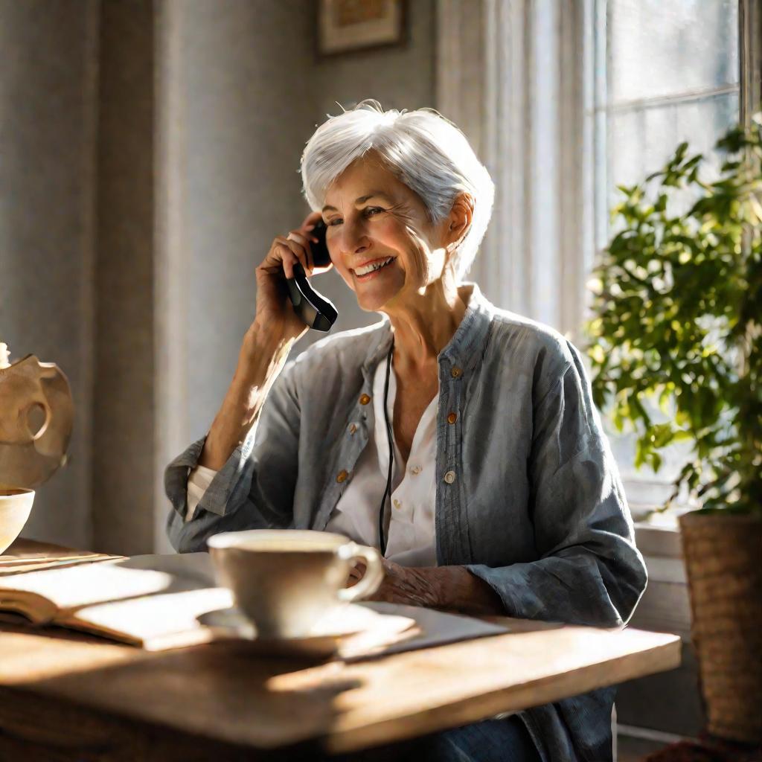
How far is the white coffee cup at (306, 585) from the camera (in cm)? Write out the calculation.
Opposite edges: (216, 571), (383, 572)
Physical span ≈ 14.4 cm
Apparent span = √((383 − 216)² + (572 − 571)²) = 167 px
Focal length ≈ 1030 px
Distance = focal length × physical span ÷ apparent span = 1030 × 14.4 ÷ 167 = 88.8 cm
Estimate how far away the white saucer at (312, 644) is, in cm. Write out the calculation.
Opposite edges: (203, 627), (415, 627)
Physical span ≈ 19.4 cm
Apparent span = 415 − 203 = 212 px
Distance = focal length × physical span ÷ apparent span = 1030 × 19.4 ÷ 212 = 94.3 cm
